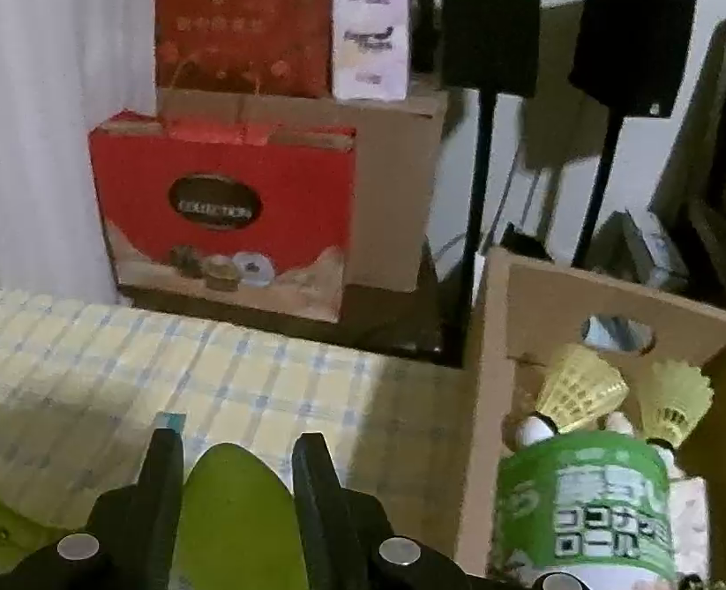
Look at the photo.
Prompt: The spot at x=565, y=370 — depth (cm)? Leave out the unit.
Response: 34.1

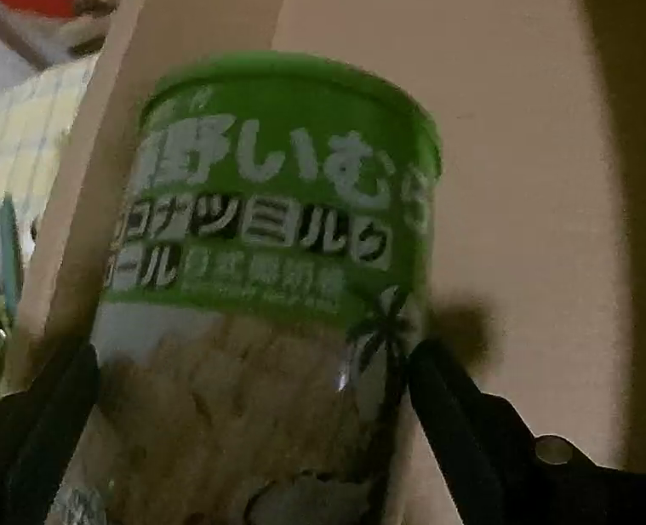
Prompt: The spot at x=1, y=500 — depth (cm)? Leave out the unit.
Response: 6.2

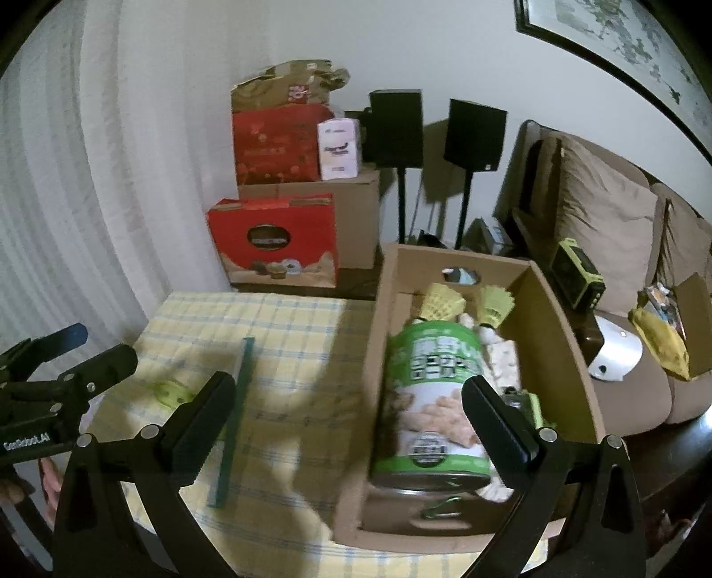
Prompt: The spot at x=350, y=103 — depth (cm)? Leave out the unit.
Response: 76.1

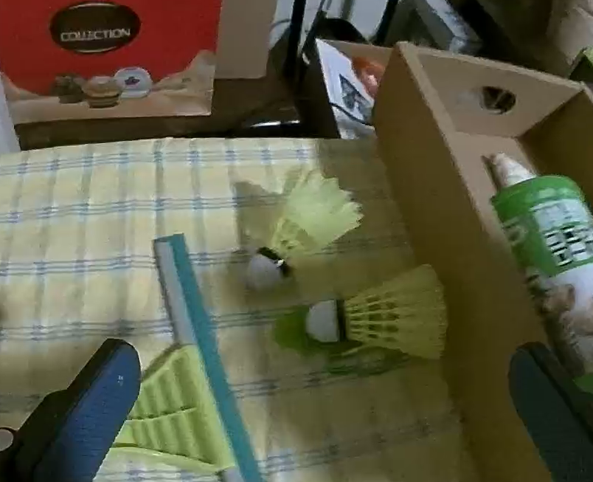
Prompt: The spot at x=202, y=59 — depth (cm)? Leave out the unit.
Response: 54.1

